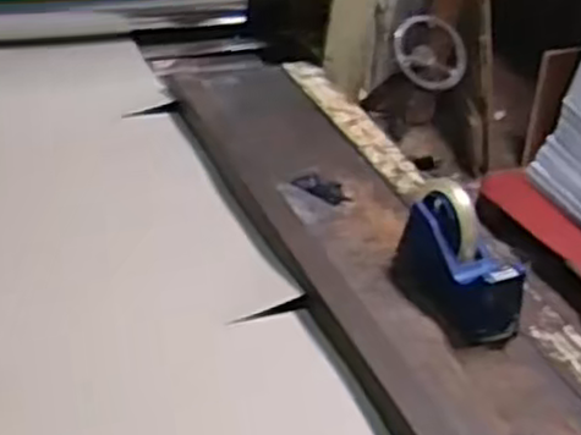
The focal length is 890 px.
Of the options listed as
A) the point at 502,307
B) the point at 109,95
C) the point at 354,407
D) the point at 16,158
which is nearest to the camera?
the point at 354,407

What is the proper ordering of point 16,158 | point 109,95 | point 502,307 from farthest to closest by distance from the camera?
point 109,95 → point 16,158 → point 502,307

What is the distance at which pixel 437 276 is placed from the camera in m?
0.944

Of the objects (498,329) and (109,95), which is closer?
(498,329)

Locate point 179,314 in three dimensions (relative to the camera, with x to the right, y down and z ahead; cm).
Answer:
(-11.6, 10.1, 92.6)

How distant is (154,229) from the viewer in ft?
3.406

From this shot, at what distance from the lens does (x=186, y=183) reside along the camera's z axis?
1.109 metres

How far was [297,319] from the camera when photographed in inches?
35.77

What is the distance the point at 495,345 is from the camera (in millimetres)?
910

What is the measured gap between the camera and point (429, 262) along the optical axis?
3.126ft

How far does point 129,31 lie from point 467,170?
5.426 feet

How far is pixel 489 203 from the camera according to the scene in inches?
103.36

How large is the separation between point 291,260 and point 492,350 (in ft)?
0.742

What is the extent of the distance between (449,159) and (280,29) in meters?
1.360

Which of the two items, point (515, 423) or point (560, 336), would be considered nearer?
point (515, 423)

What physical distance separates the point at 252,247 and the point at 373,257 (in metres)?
0.142

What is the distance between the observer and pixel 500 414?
2.717 feet

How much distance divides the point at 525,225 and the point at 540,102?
1.602 ft

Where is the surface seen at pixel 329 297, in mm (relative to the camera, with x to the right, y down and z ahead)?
(39, 80, 884)

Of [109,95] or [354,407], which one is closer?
[354,407]

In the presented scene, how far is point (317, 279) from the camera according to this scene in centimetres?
91.2

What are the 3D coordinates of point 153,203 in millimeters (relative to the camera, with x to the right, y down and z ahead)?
(-167, -17, 1080)

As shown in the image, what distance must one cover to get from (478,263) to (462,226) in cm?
4.2
